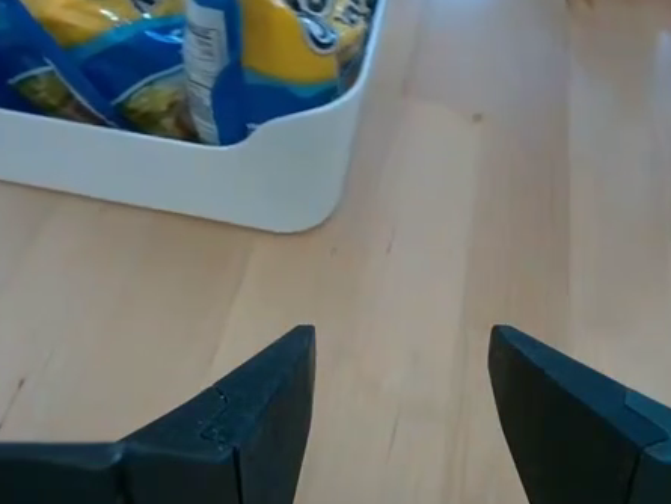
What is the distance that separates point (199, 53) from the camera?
145 mm

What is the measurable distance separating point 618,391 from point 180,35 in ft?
0.54

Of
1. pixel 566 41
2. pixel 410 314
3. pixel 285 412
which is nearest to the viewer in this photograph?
pixel 285 412

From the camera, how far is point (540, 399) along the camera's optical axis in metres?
0.08

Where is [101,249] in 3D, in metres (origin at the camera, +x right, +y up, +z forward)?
(-0.102, 0.001, 0.216)

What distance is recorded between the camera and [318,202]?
20.7cm

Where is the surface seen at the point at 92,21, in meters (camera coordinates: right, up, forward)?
(-0.077, 0.073, 0.159)

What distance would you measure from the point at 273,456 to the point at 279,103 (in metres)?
0.11

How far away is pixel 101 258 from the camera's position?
21.4 centimetres

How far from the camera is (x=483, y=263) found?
22.0 centimetres

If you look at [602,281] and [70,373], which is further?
[602,281]

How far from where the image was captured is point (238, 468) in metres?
0.06

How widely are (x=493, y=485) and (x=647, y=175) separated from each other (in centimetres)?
18.1

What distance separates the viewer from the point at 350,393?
0.19 meters

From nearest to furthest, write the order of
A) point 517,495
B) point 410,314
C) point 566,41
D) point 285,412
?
point 285,412, point 517,495, point 410,314, point 566,41

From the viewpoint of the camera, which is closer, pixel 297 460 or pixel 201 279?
pixel 297 460

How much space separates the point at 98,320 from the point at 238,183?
0.08 m

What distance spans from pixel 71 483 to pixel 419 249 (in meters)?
0.20

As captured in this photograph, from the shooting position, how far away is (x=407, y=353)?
19.7cm

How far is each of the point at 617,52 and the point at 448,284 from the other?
20.7 centimetres

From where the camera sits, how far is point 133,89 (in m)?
0.17

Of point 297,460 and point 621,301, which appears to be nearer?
point 297,460

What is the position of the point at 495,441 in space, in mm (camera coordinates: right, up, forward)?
(61, -72, 181)
